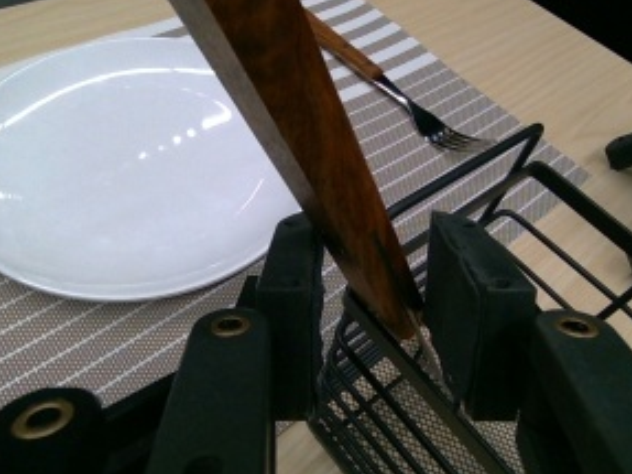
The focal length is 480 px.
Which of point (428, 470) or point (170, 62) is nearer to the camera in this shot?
point (428, 470)

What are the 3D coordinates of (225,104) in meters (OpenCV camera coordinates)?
(-0.059, -0.087, 0.317)

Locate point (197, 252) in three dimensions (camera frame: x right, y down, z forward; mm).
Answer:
(-62, 8, 253)

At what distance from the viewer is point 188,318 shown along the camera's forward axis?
23.9 cm

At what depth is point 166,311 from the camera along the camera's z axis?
0.785 feet

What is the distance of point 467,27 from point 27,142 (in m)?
0.355

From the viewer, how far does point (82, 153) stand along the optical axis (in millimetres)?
284

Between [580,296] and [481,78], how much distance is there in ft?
0.635

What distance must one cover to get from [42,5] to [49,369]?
29.3cm

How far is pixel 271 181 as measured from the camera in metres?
0.284

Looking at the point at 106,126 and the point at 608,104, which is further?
the point at 608,104

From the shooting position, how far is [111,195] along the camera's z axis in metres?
0.270

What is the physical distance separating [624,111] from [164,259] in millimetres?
368

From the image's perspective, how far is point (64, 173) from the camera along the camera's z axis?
0.275 m

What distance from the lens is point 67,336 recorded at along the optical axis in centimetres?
22.8

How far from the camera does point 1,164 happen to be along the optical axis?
0.270 meters

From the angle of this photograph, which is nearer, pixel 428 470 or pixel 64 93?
pixel 428 470
